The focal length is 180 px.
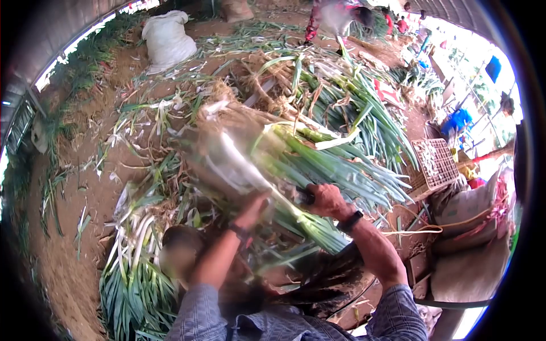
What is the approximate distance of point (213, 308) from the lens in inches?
9.10

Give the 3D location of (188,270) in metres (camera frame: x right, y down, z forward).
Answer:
(-0.182, 0.267, 0.347)

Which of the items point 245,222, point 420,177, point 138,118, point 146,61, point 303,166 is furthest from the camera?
point 146,61

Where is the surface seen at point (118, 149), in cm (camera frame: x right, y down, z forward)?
(-111.4, -11.5, 101.8)

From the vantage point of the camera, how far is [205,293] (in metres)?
0.264

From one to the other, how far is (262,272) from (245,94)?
1.189 meters

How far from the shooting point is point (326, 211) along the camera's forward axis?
1.360ft

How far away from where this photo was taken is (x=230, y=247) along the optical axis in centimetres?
41.6

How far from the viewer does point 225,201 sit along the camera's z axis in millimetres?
894

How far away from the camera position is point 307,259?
0.724 meters

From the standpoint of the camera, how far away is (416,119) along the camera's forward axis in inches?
45.46

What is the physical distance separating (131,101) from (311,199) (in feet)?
5.507

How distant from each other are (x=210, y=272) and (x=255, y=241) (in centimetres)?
49.0

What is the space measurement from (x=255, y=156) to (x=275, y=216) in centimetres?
22.6

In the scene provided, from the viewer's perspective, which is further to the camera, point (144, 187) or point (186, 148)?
point (186, 148)

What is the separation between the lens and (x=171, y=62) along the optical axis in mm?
1381

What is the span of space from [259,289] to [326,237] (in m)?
0.294

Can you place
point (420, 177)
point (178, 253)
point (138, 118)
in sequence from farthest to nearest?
point (138, 118), point (420, 177), point (178, 253)

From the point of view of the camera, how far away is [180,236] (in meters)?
0.386

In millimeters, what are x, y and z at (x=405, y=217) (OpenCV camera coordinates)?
(925, 346, 800)

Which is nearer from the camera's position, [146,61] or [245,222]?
[245,222]

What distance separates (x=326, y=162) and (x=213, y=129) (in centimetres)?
38.2
